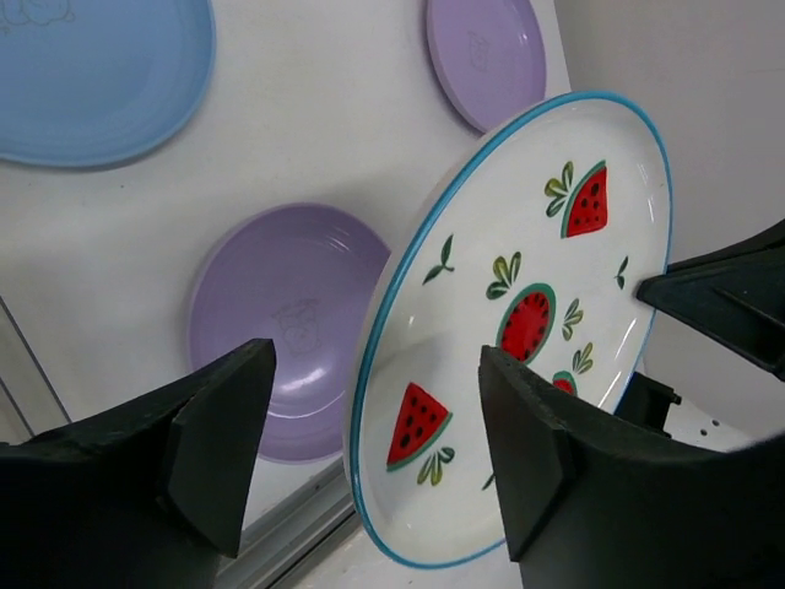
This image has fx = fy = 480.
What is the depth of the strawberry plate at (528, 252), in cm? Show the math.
True size ≈ 19.0 cm
Edge pixels: (402, 563), (608, 93)
Size in pixels = √((608 − 402)² + (563 − 93)²) = 513 px
Distance = focal length × true size ÷ size in pixels = 480 × 19.0 ÷ 513 = 17.8 cm
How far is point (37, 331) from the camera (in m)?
0.28
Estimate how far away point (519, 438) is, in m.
0.10
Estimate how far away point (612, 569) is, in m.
0.06
